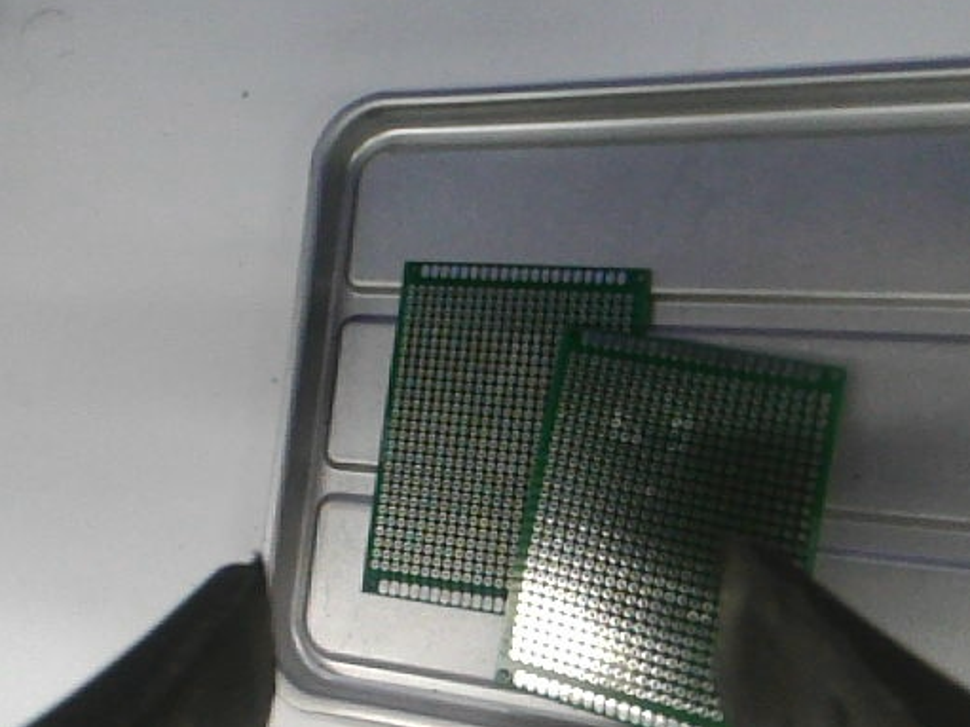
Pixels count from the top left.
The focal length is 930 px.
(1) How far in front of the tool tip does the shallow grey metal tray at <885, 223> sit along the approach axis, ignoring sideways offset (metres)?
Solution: 0.100 m.
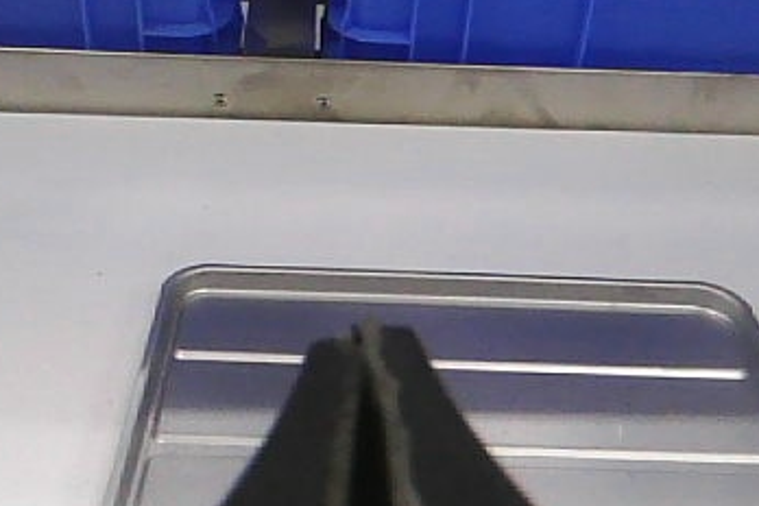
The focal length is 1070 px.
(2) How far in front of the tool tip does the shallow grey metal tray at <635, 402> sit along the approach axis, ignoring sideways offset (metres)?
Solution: 0.234 m.
